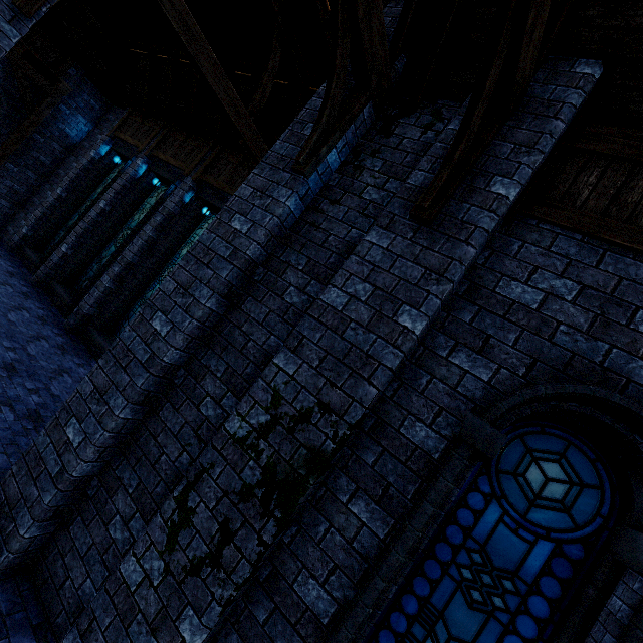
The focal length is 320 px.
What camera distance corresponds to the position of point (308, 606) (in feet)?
8.24

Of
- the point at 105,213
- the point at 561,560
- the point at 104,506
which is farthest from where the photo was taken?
the point at 105,213

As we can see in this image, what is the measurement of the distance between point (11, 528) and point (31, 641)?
1042 millimetres

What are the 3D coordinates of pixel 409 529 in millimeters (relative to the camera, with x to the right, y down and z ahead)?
(613, 1454, 2242)

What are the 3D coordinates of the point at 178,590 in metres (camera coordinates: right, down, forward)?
(-1.16, 2.17, 2.60)

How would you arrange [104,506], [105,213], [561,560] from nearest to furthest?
[561,560] → [104,506] → [105,213]

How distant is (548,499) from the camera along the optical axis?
8.57ft

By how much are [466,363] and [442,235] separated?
1.16 m

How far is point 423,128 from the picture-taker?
12.5 ft

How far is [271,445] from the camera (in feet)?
9.07

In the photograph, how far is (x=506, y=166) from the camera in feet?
9.71

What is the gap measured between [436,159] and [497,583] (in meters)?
3.77

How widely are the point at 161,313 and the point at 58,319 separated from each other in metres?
8.37

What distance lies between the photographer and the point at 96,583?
3.15 meters

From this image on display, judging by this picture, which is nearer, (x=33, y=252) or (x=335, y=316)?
(x=335, y=316)

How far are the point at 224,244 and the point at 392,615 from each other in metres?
3.94

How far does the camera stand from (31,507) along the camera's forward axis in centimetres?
337

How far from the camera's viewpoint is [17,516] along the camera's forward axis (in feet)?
11.1

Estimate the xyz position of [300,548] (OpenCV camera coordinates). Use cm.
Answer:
(-17, 188, 267)

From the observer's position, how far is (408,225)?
3080 mm

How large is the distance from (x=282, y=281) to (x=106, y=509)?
3.07m

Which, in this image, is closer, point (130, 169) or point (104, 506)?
point (104, 506)

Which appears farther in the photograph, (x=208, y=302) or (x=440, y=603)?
(x=208, y=302)
